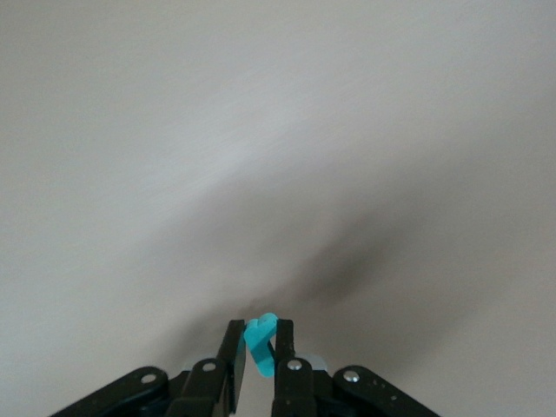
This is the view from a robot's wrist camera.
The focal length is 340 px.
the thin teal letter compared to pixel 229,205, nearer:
thin teal letter
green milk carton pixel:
no green milk carton visible
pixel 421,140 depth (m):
0.186
